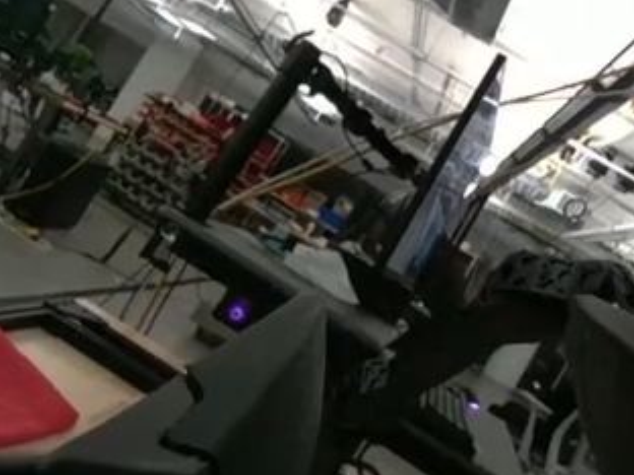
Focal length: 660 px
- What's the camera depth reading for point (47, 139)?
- around 13.8 feet
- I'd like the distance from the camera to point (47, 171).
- around 14.0 feet
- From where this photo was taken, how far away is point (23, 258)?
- around 11.9 feet
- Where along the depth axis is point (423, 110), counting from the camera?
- around 17.6 feet
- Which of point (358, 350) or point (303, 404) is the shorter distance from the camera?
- point (303, 404)
